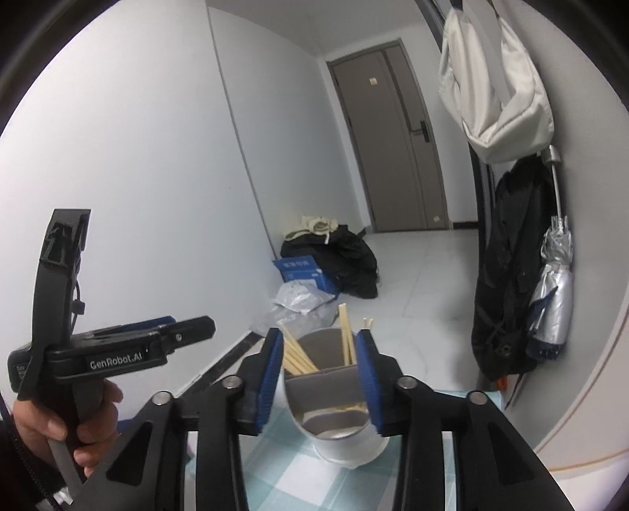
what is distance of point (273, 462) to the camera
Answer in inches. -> 11.3
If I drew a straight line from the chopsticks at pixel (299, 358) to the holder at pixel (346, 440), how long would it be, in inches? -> 4.6
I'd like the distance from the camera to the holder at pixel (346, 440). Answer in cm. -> 21.9
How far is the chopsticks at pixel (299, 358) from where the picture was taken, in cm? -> 28.6
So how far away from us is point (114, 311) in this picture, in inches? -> 27.7
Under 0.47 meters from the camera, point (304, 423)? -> yes
